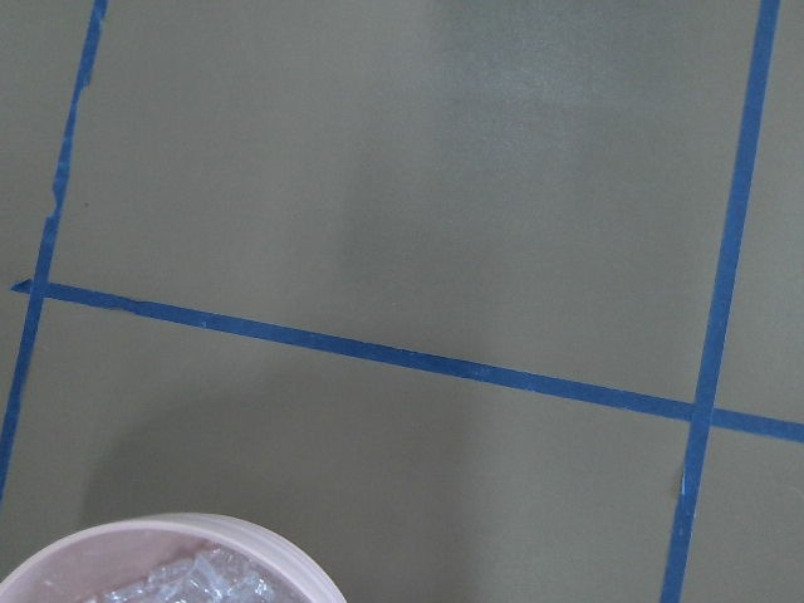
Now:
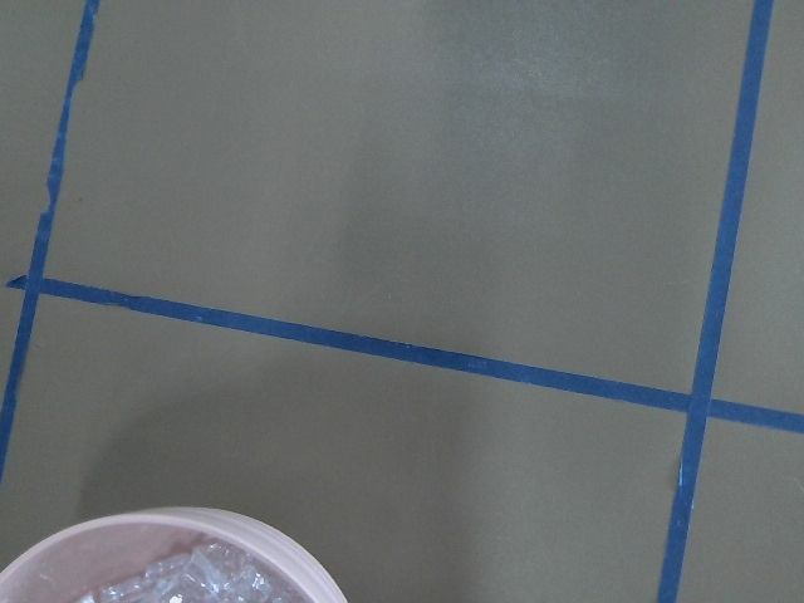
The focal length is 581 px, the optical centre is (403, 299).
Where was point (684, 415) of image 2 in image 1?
[686, 424]
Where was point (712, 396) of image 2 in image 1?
[715, 405]
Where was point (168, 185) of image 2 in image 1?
[174, 190]
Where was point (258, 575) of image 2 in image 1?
[261, 581]
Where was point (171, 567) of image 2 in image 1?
[174, 572]
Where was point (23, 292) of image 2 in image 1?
[28, 295]
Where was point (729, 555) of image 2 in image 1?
[731, 565]
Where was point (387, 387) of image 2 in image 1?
[390, 394]
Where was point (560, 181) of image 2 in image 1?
[565, 190]
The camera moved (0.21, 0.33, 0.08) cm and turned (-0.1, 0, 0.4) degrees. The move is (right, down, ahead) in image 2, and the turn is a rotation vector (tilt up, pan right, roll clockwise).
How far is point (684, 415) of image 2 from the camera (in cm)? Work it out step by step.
Same point in image 1: (686, 424)
Lens distortion: small
Without the rotation = (686, 424) rotated by (0.1, 0, -0.4) degrees = (687, 421)
Parallax in y = 421 - 415 = 6 px, too small to triangulate
Estimated depth ≈ 31.8 cm
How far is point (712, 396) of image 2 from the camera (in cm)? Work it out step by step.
Same point in image 1: (715, 405)
Lens distortion: small
Without the rotation = (715, 405) rotated by (0.1, 0, -0.4) degrees = (716, 402)
Parallax in y = 402 - 396 = 6 px, too small to triangulate
Estimated depth ≈ 31.6 cm
